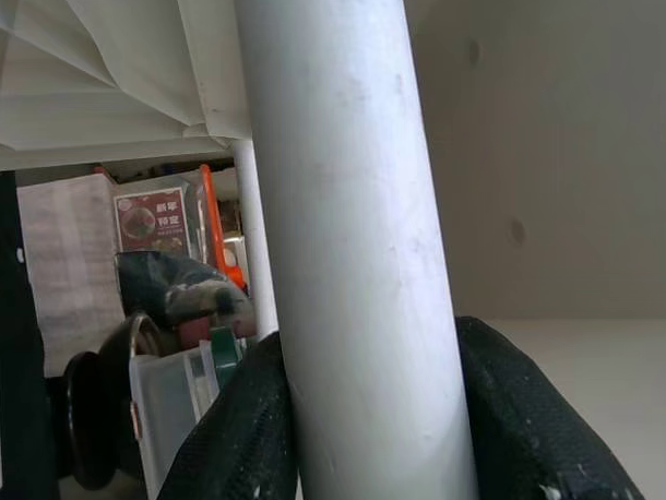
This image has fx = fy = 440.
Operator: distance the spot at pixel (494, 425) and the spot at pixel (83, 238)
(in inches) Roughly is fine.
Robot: 46 inches
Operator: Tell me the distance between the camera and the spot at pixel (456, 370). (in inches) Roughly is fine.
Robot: 3 inches
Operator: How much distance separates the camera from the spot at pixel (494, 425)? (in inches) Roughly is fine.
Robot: 3 inches
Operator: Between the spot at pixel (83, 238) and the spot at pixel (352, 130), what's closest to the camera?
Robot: the spot at pixel (352, 130)
